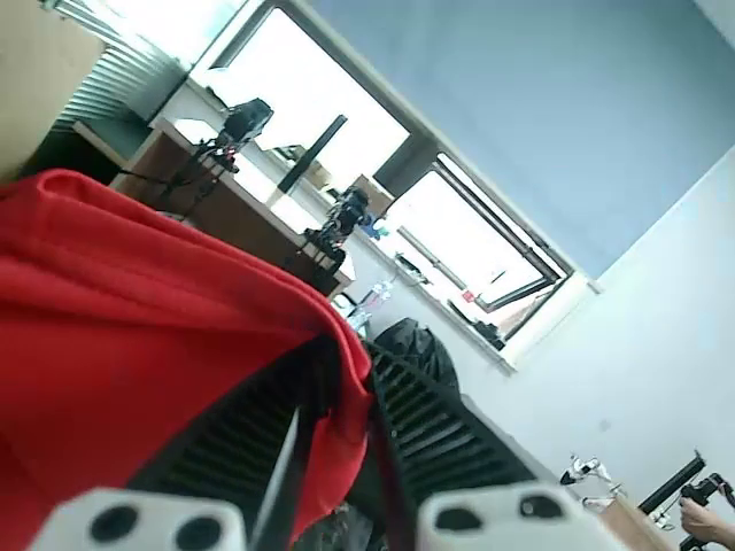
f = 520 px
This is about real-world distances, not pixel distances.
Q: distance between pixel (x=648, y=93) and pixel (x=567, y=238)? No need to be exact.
2 feet
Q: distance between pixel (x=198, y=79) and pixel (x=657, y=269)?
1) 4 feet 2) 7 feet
2
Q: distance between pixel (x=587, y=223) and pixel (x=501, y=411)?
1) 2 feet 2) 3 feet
2
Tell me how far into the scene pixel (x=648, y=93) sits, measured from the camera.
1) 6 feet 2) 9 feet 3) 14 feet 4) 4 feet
1
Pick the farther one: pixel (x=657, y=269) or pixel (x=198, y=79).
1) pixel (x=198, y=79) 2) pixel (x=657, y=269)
2
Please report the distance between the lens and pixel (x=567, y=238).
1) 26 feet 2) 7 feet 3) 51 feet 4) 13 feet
2
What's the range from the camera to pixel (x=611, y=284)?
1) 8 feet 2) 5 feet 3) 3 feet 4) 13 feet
1
